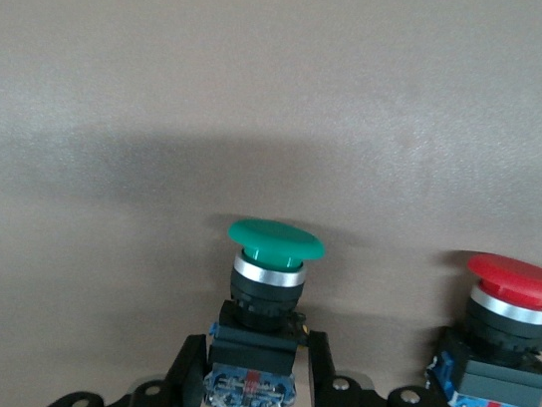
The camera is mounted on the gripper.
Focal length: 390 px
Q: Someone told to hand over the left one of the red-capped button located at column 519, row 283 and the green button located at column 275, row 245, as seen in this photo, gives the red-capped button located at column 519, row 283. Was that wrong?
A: Yes.
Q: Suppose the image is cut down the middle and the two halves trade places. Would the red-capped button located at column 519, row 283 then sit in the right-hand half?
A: No.
